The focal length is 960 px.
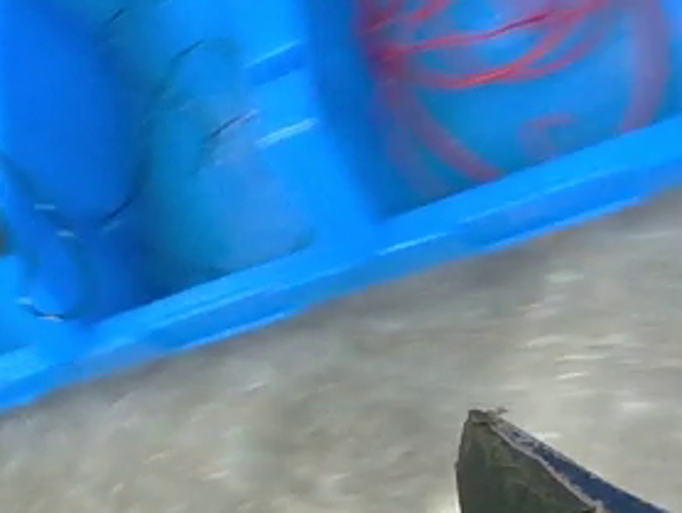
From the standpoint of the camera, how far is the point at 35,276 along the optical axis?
1.395ft

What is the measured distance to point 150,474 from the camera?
475mm

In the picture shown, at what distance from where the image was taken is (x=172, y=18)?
22.02 inches

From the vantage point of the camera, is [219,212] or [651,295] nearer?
[651,295]

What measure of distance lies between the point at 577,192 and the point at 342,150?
0.302 ft

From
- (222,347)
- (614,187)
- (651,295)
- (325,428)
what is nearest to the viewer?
(614,187)

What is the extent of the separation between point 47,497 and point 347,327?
189mm

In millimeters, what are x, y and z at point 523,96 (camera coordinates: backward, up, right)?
(-456, 72, 82)

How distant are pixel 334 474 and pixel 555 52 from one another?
0.217 m

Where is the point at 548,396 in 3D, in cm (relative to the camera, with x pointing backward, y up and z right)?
(-41.3, -5.9, 8.6)

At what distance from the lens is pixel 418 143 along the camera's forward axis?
46.9 cm

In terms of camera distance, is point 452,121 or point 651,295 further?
point 452,121

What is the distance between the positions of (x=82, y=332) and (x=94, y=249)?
5.1cm

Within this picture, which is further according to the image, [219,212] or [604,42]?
[219,212]

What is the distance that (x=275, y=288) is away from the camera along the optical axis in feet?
1.366

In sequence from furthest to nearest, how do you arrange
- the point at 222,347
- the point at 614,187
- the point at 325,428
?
the point at 222,347 → the point at 325,428 → the point at 614,187

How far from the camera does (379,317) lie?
1.490 feet

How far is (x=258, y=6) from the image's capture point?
395 millimetres

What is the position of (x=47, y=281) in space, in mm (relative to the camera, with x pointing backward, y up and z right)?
(-431, -11, -135)

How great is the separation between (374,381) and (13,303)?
17.1 centimetres

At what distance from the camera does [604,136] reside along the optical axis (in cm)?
43.4

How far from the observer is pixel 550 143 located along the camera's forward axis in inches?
17.46

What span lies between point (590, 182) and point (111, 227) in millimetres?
247
